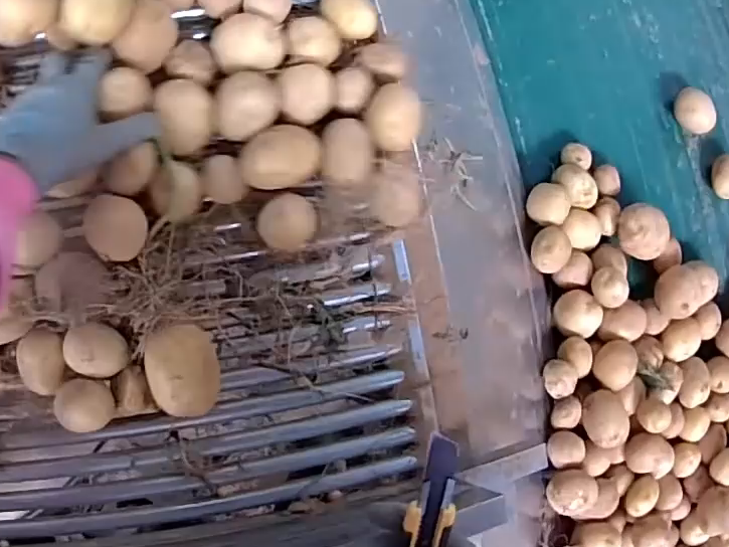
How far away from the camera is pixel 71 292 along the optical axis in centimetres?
44.7

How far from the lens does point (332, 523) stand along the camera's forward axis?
0.514m

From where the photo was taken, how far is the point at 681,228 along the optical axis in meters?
0.777

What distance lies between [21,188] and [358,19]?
33.6 cm

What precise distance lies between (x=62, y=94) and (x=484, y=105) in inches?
19.42

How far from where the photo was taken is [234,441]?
0.512 m

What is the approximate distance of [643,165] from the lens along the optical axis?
781mm

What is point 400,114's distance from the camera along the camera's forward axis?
0.531 m

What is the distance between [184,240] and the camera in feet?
1.658

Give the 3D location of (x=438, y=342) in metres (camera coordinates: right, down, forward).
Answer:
(0.071, 0.065, 0.586)

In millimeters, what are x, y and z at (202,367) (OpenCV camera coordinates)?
(-120, 72, 457)

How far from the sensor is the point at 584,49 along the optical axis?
78.7cm

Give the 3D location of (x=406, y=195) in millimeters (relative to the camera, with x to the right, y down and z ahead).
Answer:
(36, -66, 531)

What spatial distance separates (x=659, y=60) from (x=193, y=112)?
2.221 feet

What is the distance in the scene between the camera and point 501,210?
715 millimetres
